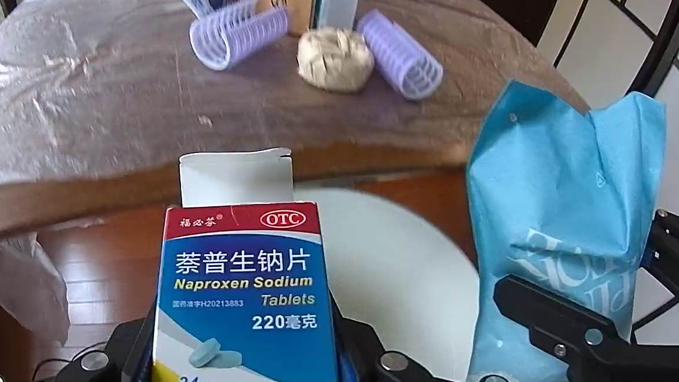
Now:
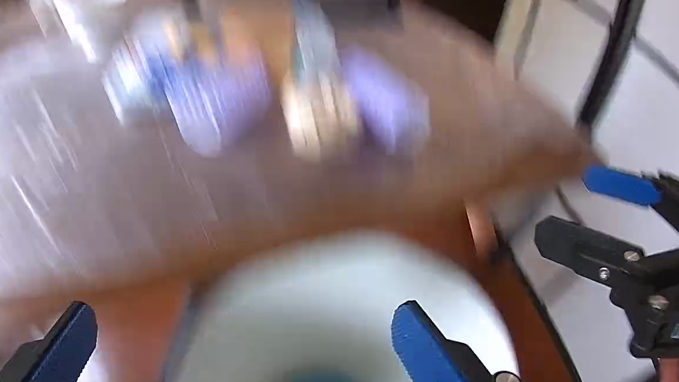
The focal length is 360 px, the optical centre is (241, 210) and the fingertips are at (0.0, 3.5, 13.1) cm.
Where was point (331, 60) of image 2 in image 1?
[350, 7]
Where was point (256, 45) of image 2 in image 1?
out of view
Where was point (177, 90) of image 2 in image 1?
[197, 14]
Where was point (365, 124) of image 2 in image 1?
[379, 66]
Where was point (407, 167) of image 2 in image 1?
[412, 109]
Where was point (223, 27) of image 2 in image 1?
out of view
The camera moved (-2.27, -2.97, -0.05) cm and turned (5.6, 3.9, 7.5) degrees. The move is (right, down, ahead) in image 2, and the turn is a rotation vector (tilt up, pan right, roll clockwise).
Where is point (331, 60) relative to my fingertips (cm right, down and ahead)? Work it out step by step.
Same point in image 1: (350, 7)
Lens distortion: too large to triangulate
Depth ≈ 23.9 cm
Right of the camera ≈ 6.5 cm
Down from the camera ≈ -10.9 cm
From the fingertips = (right, down, depth) − fingertips = (6.5, -10.9, 23.9) − (0.0, 3.5, 13.1) = (6.5, -14.4, 10.8) cm
Would the fingertips close on that exact spot? no
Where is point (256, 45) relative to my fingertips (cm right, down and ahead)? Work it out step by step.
Same point in image 1: out of view, so can't triangulate
Depth ≈ 25.7 cm
Right of the camera ≈ 1.1 cm
Down from the camera ≈ -12.8 cm
From the fingertips = (right, down, depth) − fingertips = (1.1, -12.8, 25.7) − (0.0, 3.5, 13.1) = (1.1, -16.3, 12.6) cm
Would the fingertips close on that exact spot? no
